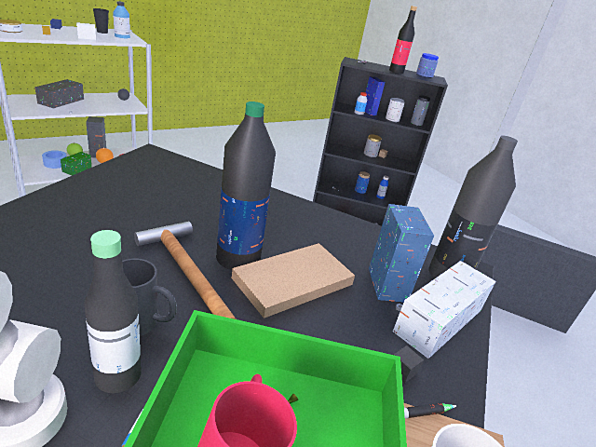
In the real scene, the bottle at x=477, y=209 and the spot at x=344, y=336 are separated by 0.342 metres, point to point.
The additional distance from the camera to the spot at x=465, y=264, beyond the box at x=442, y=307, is 0.122 metres.
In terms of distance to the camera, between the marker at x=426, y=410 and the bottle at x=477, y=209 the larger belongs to the bottle.
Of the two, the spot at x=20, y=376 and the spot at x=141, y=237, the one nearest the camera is the spot at x=20, y=376.
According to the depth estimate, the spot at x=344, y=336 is 0.728 metres from the camera.
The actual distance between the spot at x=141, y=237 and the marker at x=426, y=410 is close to 0.582 metres.
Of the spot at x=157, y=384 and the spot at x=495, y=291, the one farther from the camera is the spot at x=495, y=291.
